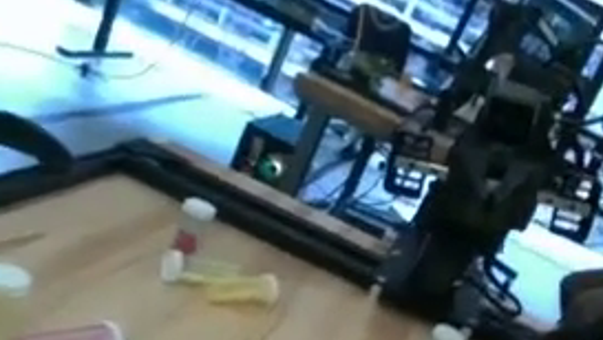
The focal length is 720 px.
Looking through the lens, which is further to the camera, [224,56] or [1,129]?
[224,56]

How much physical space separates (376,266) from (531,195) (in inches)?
10.07

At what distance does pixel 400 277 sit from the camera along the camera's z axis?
0.759 m

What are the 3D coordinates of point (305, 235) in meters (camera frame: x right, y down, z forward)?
(0.007, 0.074, 0.815)

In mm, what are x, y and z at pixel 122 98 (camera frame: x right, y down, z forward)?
(-924, -363, 4140)

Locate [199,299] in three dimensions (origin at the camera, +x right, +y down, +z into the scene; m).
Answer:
(-0.083, 0.109, 0.617)

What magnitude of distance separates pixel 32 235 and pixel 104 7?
4452mm

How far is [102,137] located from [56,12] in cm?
189.8

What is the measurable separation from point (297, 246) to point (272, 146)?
210.8cm

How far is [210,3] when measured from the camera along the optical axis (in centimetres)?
474.7

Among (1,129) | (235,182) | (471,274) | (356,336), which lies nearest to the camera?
(356,336)

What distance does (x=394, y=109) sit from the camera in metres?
2.093

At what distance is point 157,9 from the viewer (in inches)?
190.67

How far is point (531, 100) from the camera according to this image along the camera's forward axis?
59.4 centimetres

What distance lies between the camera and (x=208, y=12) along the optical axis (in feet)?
15.610

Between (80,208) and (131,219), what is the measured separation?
46mm

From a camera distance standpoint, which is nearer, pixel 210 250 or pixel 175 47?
pixel 210 250

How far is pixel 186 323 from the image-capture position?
0.573 meters

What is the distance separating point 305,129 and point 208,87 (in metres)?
2.736

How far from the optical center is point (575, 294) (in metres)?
2.256

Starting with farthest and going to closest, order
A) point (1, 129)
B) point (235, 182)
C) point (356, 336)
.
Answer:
point (235, 182) → point (1, 129) → point (356, 336)

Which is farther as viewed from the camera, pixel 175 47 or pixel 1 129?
pixel 175 47

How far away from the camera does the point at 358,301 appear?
28.56 inches
